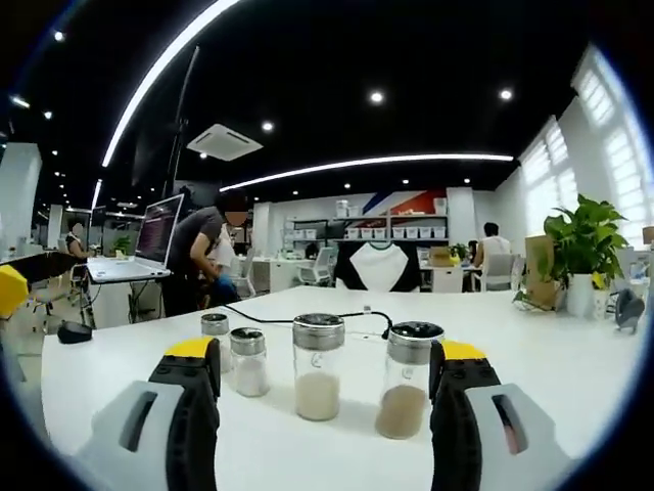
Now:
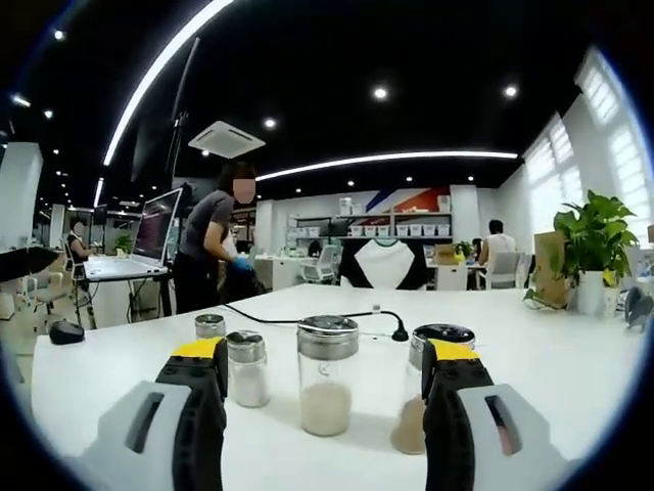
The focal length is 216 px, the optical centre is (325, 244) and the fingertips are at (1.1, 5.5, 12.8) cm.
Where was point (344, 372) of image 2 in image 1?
[334, 364]
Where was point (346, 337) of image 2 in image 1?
[333, 331]
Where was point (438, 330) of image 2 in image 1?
[413, 327]
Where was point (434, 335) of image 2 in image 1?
[410, 331]
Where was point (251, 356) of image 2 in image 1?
[253, 349]
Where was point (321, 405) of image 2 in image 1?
[313, 393]
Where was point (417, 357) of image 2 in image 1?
[395, 350]
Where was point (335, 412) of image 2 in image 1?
[326, 400]
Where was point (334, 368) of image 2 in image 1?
[325, 361]
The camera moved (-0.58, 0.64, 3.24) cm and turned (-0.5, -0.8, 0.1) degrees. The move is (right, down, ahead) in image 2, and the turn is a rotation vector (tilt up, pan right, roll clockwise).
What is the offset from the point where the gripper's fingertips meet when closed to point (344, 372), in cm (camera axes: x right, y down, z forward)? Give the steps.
Match in image 1: (334, 364)
Lens distortion: too large to triangulate
Estimated depth ≈ 15.5 cm
Right of the camera ≈ 1.6 cm
Down from the camera ≈ 10.6 cm
Offset = (right, down, depth) - fingertips = (1.6, 10.6, 15.5) - (1.1, 5.5, 12.8) = (0.5, 5.1, 2.7) cm
Between the fingers? no
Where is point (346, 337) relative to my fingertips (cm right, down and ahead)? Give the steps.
Match in image 1: (333, 331)
Lens distortion: small
Without the rotation = (333, 331) rotated by (0.5, 0.8, -0.1) degrees = (336, 329)
Disparity in x = 336 - 346 = -10 px
Pixels from centre = 336 - 325 = 11 px
Depth = (focal length · move right - pixels from centre · move ahead) / disparity = (216 · (-0.58) - 11 · 3.24) / (-10) = (-125.28 - 35.64) / (-10) = -160.92 / (-10) = 16.1 cm
Right of the camera ≈ 1.7 cm
Down from the camera ≈ 7.4 cm
Offset = (right, down, depth) - fingertips = (1.7, 7.4, 16.1) - (1.1, 5.5, 12.8) = (0.6, 1.9, 3.3) cm
Between the fingers? no
